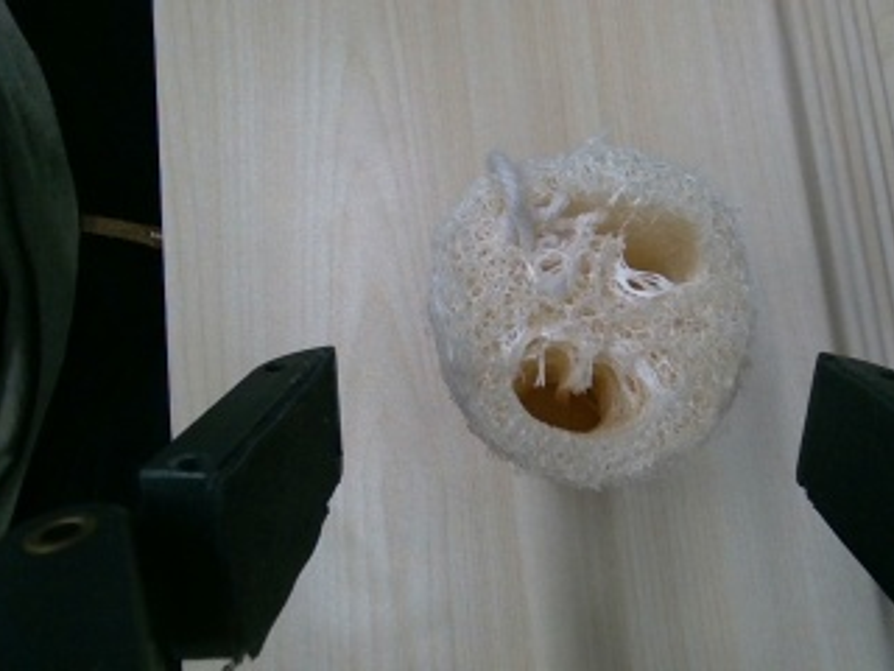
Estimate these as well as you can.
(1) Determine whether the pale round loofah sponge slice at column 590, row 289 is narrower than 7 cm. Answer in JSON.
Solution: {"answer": true}
